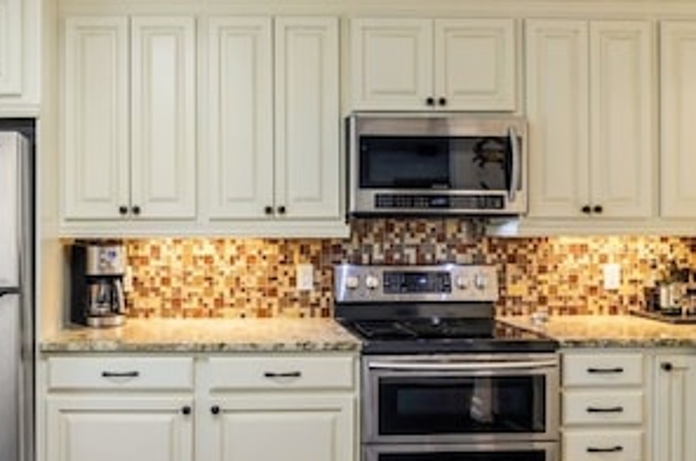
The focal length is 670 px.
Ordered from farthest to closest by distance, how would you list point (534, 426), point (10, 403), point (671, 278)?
point (671, 278) → point (534, 426) → point (10, 403)

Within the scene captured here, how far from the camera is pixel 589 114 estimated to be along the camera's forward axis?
3122 mm

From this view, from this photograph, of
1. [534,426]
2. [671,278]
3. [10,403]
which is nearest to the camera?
[10,403]

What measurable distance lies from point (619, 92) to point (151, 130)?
2012mm

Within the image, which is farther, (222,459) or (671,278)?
(671,278)

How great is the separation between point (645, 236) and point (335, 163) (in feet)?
4.82

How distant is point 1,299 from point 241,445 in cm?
104

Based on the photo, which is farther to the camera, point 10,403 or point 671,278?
point 671,278

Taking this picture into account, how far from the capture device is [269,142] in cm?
282

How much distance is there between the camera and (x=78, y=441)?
2379 millimetres

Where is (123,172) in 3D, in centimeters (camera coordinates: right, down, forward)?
(-95, -24, 269)

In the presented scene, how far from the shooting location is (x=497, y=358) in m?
2.68

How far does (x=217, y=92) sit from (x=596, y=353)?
71.6 inches

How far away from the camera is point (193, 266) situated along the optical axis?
301cm

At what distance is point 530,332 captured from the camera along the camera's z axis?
2.90m

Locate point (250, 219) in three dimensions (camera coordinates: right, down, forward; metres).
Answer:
(-0.43, -0.05, 2.81)

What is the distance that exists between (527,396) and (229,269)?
1337 millimetres

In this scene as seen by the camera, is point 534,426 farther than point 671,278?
No

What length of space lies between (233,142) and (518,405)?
1524 millimetres

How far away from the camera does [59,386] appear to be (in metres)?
2.37

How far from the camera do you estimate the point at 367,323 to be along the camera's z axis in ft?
9.89

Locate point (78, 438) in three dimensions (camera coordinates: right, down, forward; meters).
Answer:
(-1.01, 0.78, 2.38)

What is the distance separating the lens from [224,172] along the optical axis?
278cm
